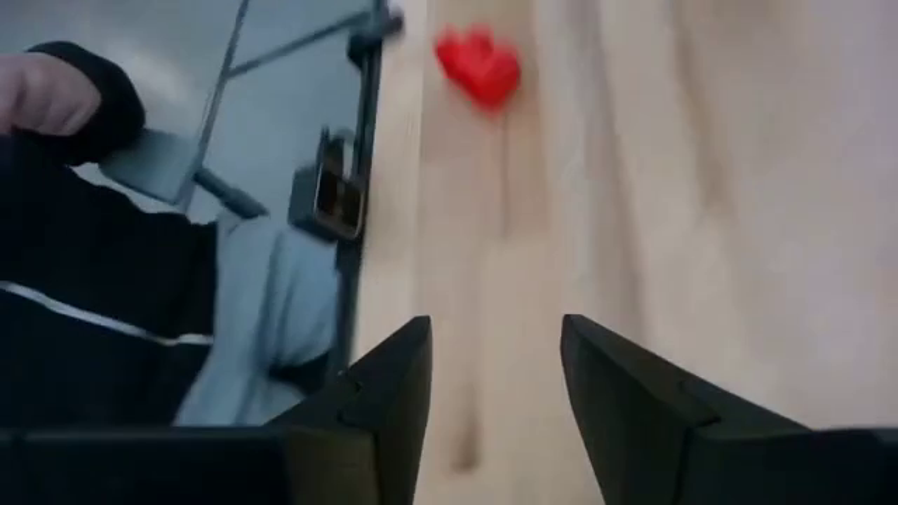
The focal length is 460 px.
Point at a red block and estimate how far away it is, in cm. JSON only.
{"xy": [479, 65], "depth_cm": 30.8}
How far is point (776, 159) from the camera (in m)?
0.232
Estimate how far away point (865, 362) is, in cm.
18.9
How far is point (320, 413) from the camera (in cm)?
6.1
